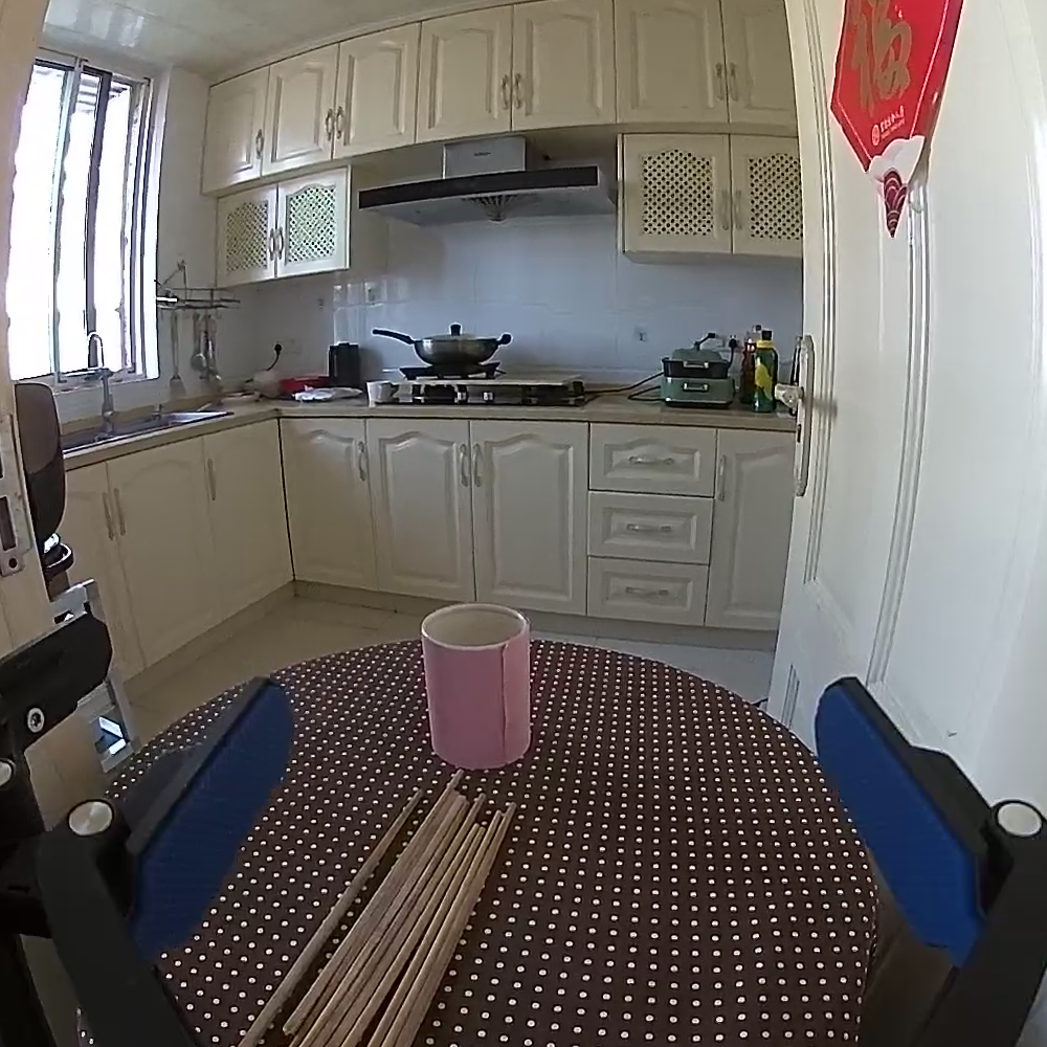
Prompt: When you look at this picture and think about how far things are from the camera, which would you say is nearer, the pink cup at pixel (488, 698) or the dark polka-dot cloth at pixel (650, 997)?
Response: The nearer one is the dark polka-dot cloth.

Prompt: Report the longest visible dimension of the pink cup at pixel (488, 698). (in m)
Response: 0.121 metres, roughly.

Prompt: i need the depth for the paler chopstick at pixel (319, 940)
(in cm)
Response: 28.0 centimetres.

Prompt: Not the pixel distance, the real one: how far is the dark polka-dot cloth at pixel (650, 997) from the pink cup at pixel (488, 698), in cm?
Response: It's about 22.5 centimetres.

